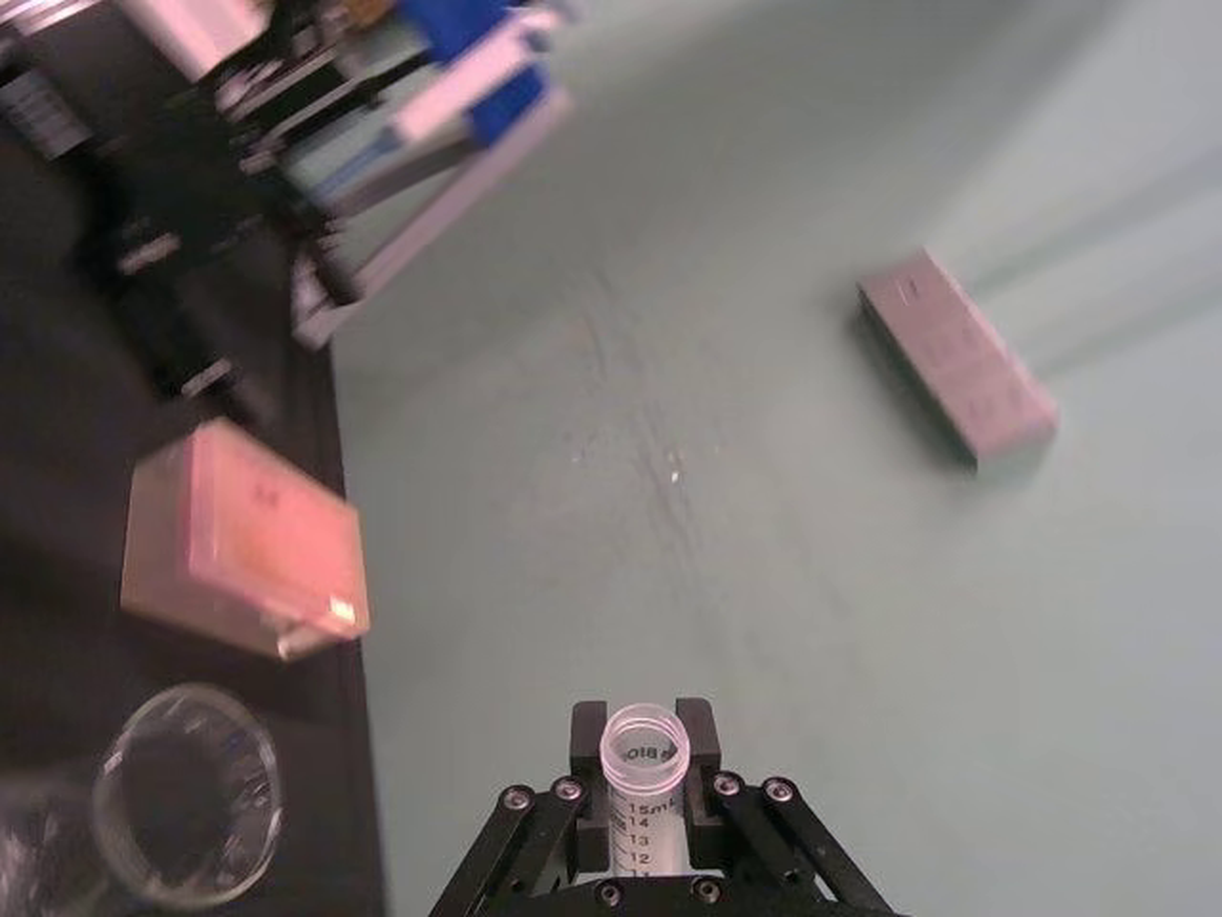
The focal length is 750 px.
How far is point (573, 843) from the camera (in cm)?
13.0
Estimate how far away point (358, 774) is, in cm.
44.5
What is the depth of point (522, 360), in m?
1.04
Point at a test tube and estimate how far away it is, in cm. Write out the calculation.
Pixel: (642, 749)
Opposite edges: (610, 789), (682, 789)
Apparent span = 682 - 610 = 72 px
True span ≈ 1.4 cm
Depth = focal length · true span / apparent span = 750 · 1.4 / 72 = 14.6 cm
